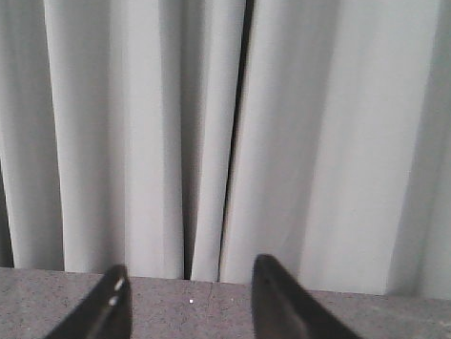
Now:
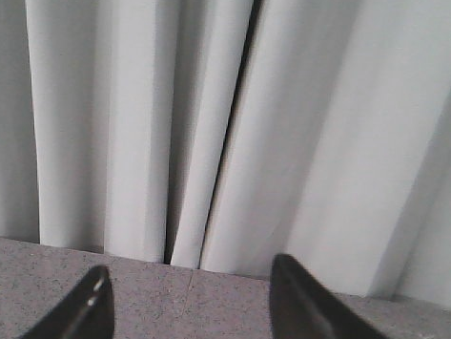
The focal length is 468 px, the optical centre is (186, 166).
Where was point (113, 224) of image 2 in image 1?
[133, 245]
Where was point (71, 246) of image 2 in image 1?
[94, 271]
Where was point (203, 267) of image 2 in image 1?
[222, 279]
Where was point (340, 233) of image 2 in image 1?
[350, 232]
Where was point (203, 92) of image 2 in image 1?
[207, 105]
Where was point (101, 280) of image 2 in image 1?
on the gripper
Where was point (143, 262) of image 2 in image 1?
[164, 279]
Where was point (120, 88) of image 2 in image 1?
[132, 109]
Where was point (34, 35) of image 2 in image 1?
[55, 68]
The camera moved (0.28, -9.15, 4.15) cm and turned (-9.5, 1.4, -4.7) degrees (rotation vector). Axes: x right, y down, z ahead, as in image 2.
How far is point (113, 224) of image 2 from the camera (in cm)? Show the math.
Same point in image 1: (133, 245)
Lens distortion: small
With the camera's turn undone = (133, 245) rotated by (9.5, -1.4, 4.7) degrees = (119, 162)
Parallax in y = 162 − 224 = -62 px
Pixels from centre = 162 − 166 = -4 px
Depth = (focal length × move down − pixels from centre × move ahead) ÷ parallax = (468 × (-9.15) − (-4) × 4.15) ÷ (-62) = (-4282.2 − (-16.6)) ÷ (-62) = -4265.6 ÷ (-62) = 68.8 cm
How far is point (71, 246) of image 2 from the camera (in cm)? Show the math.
Same point in image 1: (94, 271)
Lens distortion: small
With the camera's turn undone = (94, 271) rotated by (9.5, -1.4, 4.7) degrees = (79, 184)
Parallax in y = 184 − 246 = -62 px
Pixels from centre = 184 − 166 = 18 px
Depth = (focal length × move down − pixels from centre × move ahead) ÷ parallax = (468 × (-9.15) − 18 × 4.15) ÷ (-62) = (-4282.2 − 74.7) ÷ (-62) = -4356.9 ÷ (-62) = 70.3 cm
